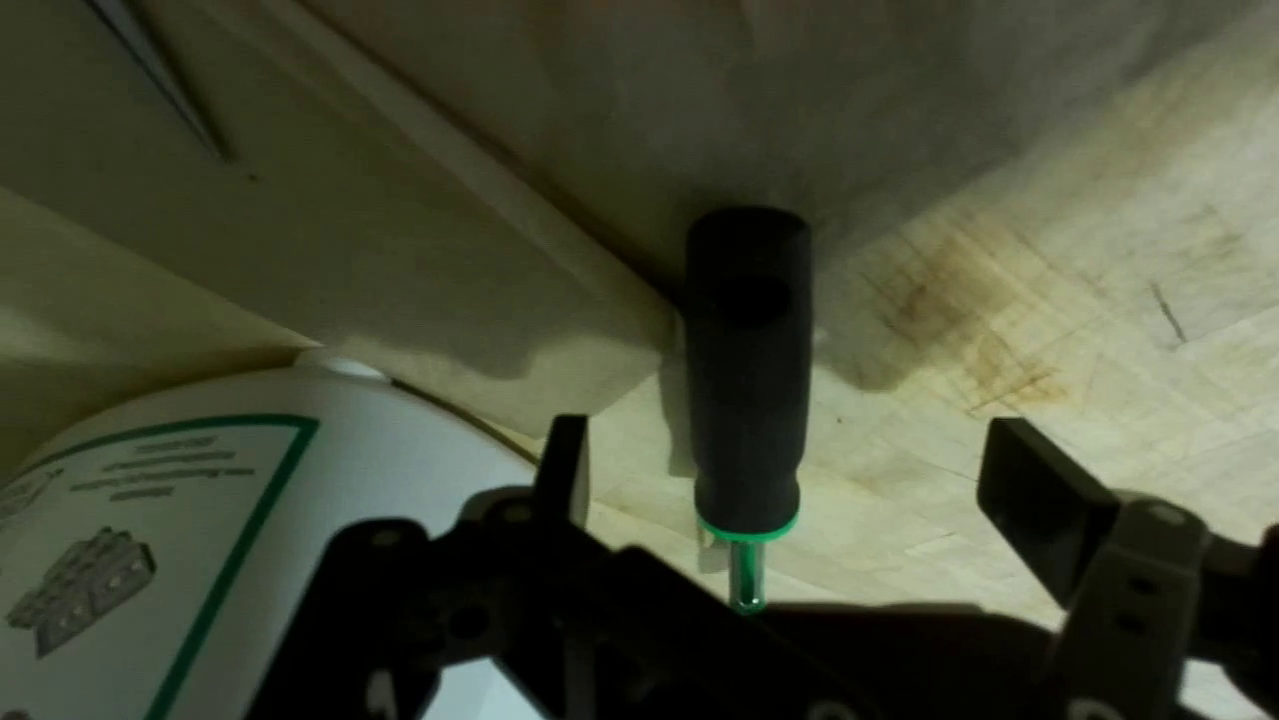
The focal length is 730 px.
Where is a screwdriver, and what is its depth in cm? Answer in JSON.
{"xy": [747, 251], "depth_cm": 13.7}
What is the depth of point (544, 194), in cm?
14.5
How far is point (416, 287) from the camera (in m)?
0.17
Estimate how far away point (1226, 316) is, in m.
0.16
